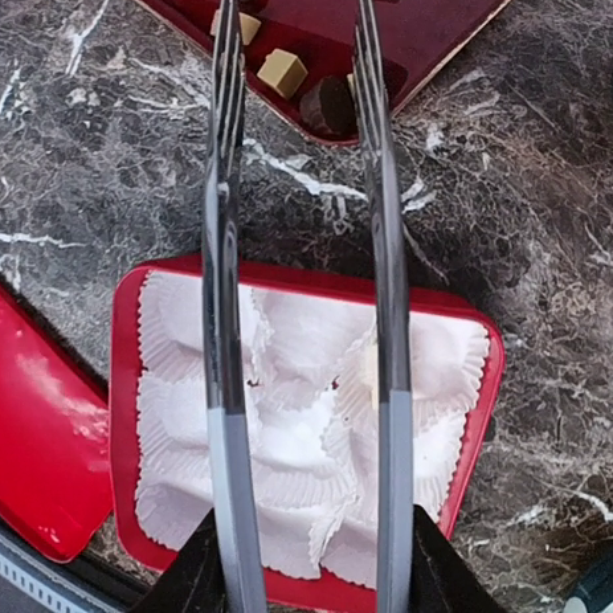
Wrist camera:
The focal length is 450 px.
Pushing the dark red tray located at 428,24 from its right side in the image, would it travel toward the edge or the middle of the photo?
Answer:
The middle
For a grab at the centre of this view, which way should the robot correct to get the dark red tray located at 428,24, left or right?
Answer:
Right
